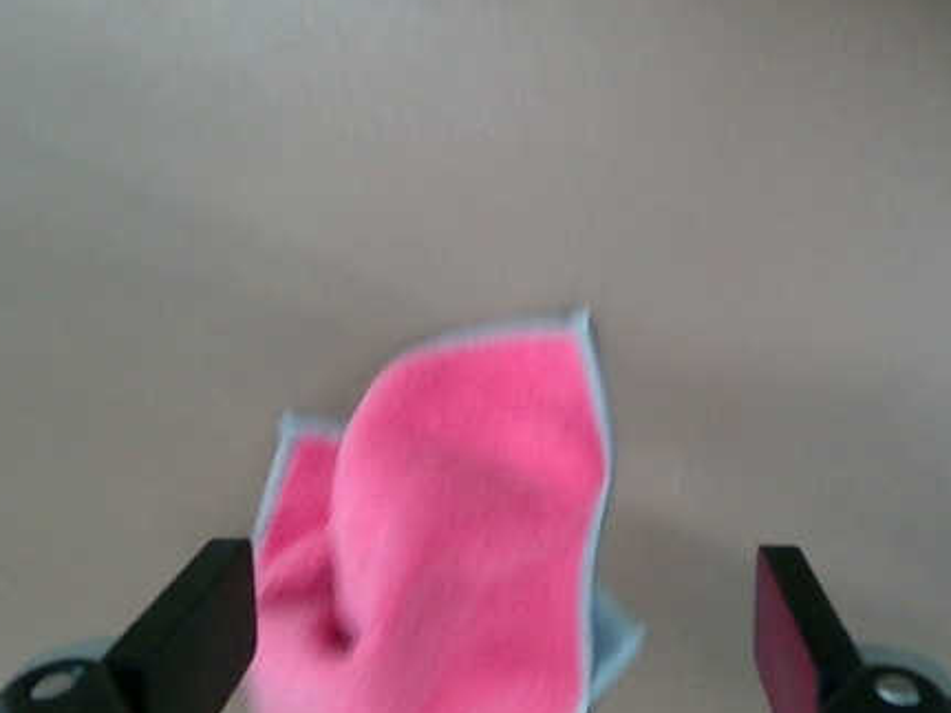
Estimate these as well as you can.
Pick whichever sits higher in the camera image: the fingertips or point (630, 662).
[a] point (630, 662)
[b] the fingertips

[b] the fingertips

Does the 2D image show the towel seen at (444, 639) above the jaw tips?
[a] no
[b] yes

[a] no

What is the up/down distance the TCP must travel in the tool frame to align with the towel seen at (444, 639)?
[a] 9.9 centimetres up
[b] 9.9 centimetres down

[b] 9.9 centimetres down

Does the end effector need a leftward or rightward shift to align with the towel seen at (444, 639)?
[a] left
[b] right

[a] left

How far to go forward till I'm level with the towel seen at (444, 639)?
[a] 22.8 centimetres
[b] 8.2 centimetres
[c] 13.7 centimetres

[c] 13.7 centimetres

